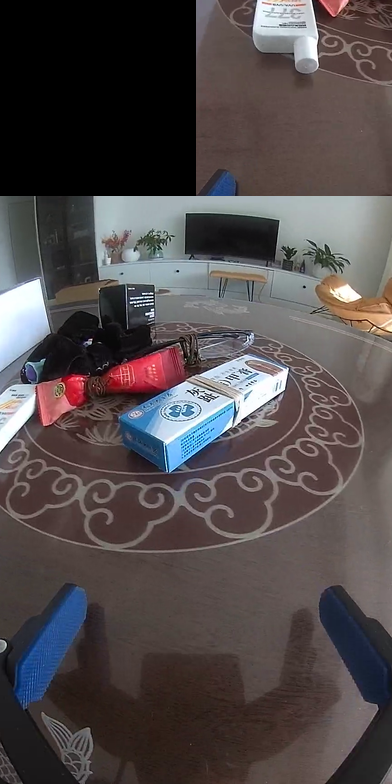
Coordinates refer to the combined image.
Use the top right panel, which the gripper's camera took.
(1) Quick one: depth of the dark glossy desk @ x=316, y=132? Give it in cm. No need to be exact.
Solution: 14 centimetres
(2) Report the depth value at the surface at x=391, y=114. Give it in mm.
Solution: 150 millimetres
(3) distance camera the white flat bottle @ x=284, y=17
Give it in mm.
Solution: 177 millimetres
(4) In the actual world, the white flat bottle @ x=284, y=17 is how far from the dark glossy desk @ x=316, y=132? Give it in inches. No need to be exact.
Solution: 4 inches
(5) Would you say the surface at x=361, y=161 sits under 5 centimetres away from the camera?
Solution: nope
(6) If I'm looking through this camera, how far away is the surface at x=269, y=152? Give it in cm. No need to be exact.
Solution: 13 centimetres
